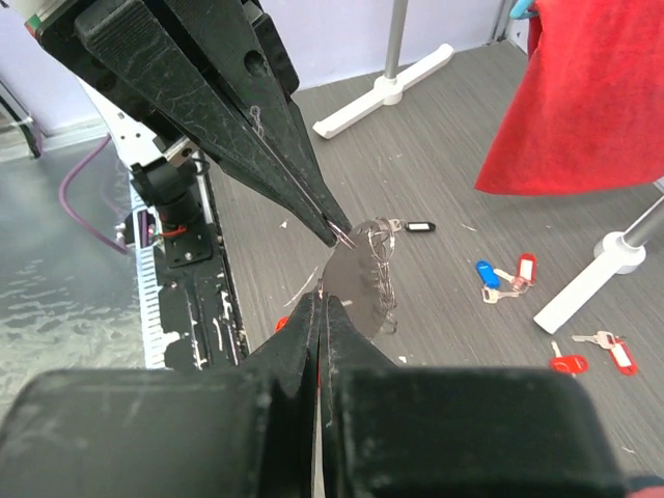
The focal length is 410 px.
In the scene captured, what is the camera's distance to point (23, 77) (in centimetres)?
70.5

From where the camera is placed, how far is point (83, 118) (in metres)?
0.797

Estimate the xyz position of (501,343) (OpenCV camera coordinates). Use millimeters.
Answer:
(233, 120, 538)

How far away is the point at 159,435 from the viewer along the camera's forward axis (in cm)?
3.1

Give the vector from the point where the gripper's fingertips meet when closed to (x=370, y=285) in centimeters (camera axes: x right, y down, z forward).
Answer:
(2.4, -0.2, 5.4)

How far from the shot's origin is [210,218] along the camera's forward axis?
2.198ft

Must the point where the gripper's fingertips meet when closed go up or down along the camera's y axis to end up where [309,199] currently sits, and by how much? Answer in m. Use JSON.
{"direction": "up", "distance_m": 0.041}

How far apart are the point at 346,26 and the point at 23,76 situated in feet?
1.969

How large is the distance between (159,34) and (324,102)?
72.7 cm

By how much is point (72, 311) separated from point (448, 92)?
0.770m

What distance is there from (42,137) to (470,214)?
0.811 metres

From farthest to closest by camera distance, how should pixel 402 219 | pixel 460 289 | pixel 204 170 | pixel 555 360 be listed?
pixel 204 170 > pixel 402 219 > pixel 460 289 > pixel 555 360

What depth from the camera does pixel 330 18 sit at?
0.800 m

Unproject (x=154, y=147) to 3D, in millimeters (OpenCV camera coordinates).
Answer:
(-224, -137, 526)

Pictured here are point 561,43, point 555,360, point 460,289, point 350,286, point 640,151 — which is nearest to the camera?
point 350,286

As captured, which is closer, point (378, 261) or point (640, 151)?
point (378, 261)

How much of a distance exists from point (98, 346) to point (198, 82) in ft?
1.755

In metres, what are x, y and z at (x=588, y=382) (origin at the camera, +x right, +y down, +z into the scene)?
(0.330, 0.162, 0.507)

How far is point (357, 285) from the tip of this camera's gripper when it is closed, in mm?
53

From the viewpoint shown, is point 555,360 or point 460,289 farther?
point 460,289

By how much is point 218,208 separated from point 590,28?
0.543 meters

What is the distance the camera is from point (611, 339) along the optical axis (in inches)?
20.88

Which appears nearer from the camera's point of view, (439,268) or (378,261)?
(378,261)

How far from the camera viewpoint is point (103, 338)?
0.567m

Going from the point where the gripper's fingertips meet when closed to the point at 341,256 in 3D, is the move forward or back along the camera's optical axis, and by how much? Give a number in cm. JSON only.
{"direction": "forward", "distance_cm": 4.3}

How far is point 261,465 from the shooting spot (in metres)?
0.041

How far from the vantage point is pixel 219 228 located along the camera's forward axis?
2.177 ft
